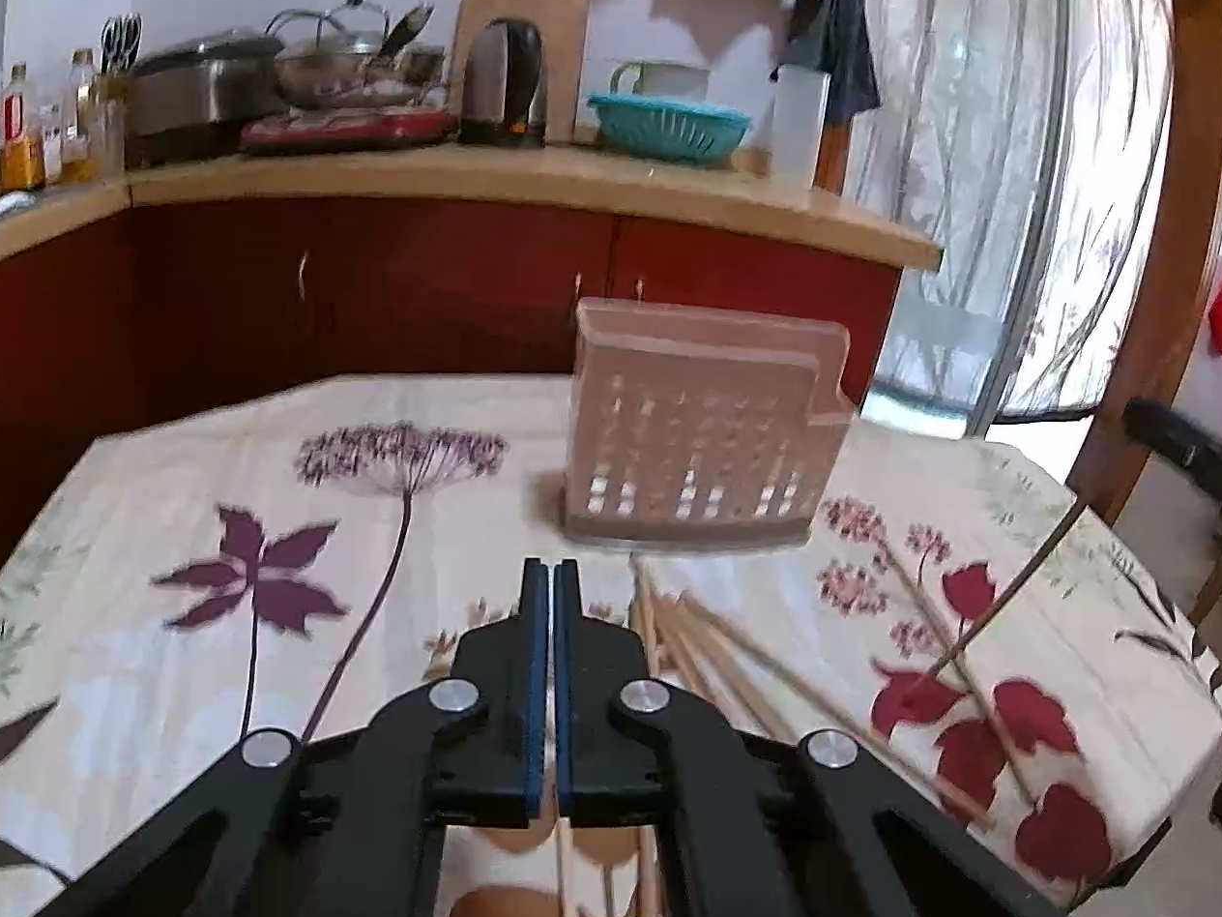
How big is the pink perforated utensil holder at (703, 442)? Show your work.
Actual size ≈ 15.8 cm
Opposite edges: (698, 550), (719, 310)
Size in the image = √((719 − 698)² + (550 − 310)²) = 241 px
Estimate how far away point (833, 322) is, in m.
0.677
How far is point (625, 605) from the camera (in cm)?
34.1
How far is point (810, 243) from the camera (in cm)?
61.8
